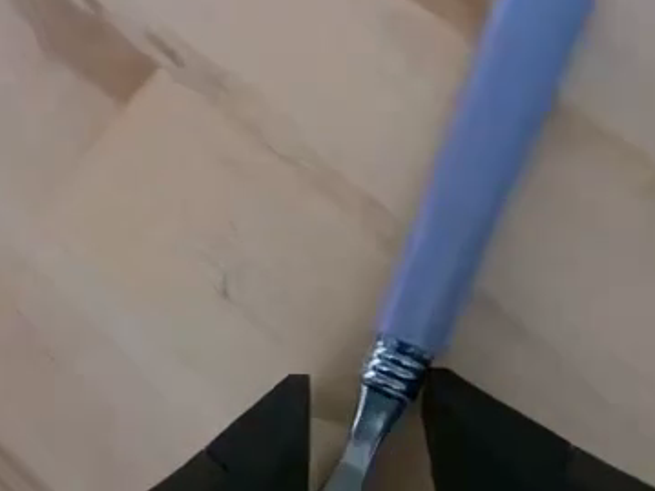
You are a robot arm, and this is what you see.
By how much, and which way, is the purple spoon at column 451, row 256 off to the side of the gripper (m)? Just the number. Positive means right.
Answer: 0.010
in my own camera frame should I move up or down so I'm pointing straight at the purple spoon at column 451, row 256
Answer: up
